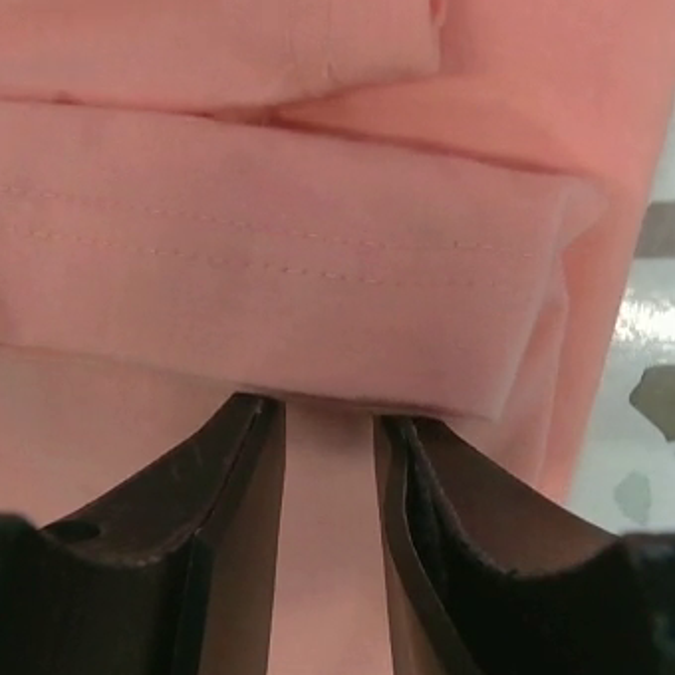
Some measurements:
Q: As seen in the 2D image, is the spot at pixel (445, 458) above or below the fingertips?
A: below
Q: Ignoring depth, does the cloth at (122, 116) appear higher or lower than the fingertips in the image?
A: higher
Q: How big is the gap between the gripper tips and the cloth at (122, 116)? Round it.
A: 6cm
